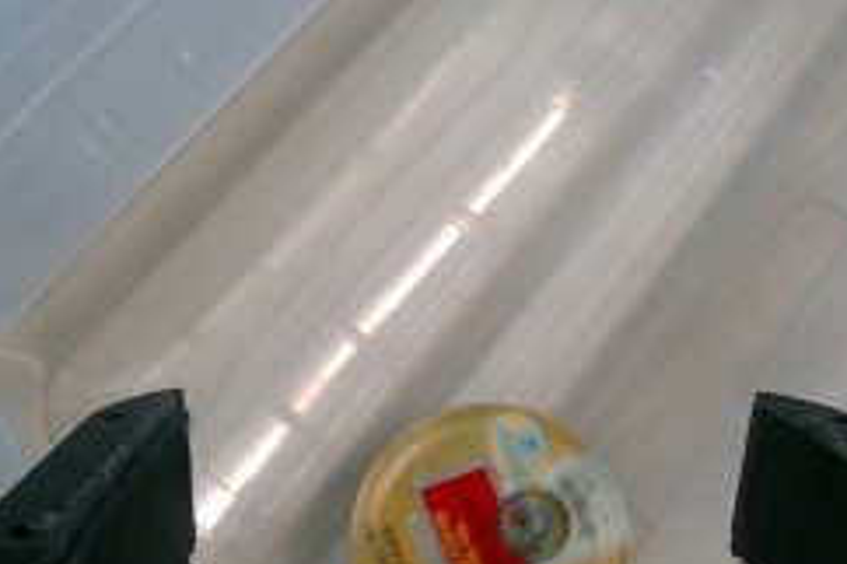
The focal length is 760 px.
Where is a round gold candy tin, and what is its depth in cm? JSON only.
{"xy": [488, 516], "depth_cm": 21.0}
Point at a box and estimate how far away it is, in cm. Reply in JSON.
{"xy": [355, 201], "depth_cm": 25.4}
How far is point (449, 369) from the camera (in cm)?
23.5
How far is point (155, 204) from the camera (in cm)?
25.6
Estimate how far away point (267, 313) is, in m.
0.243
